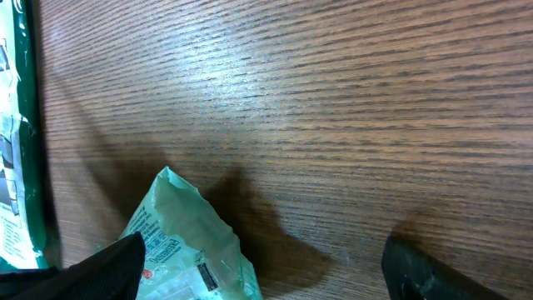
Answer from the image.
How far are the pincers' tips from the green packet located at (22, 230)? -> 21.4 centimetres.
How far is the barcode from the tool's pointing line, up or down, in the wrist camera image? -> 1.8 centimetres down.
Before grasping the barcode, should you move the gripper right? True or false? -> False.
Which direction, left or right, aligns the end effector with the mint wipes pack located at (198, 269)? -> Left.
